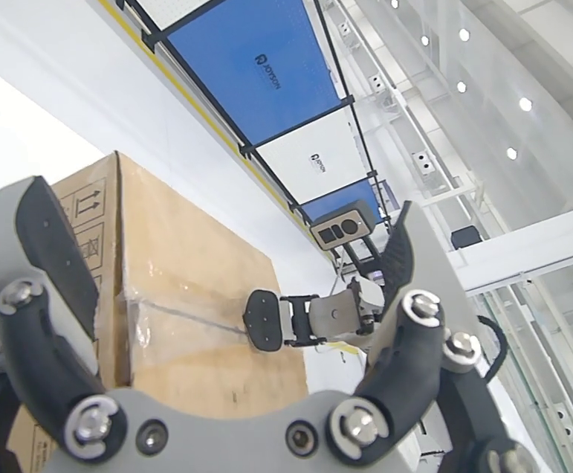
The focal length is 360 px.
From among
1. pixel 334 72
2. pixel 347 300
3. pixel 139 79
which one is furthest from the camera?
pixel 334 72

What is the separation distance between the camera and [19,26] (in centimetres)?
110.8

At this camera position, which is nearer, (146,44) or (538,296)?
(146,44)

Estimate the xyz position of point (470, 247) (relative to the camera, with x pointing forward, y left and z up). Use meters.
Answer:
(6.215, -2.906, -0.148)

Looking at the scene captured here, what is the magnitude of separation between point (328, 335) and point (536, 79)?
681.2 cm

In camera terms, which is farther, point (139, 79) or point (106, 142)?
point (139, 79)

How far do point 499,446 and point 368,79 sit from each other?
7.100 meters

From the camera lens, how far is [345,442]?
6.2cm

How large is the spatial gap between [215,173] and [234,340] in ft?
7.714

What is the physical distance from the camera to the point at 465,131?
6.674 meters

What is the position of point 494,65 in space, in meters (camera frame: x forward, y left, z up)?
(5.899, -3.387, 2.769)

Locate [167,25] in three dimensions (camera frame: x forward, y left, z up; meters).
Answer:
(2.095, 0.769, 1.396)

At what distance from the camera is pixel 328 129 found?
11.141 feet

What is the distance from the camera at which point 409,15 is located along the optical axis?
661.8 centimetres

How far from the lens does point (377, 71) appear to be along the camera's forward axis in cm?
657.6

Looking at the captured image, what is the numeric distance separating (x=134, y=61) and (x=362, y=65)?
5.515 meters

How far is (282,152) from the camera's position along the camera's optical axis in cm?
353.9

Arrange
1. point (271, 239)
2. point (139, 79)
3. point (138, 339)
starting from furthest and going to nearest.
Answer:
point (271, 239), point (139, 79), point (138, 339)

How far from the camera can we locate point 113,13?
1801 millimetres

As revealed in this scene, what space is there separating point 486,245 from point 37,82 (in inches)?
252.71

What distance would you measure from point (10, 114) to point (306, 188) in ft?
12.860

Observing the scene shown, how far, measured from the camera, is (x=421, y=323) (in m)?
0.085
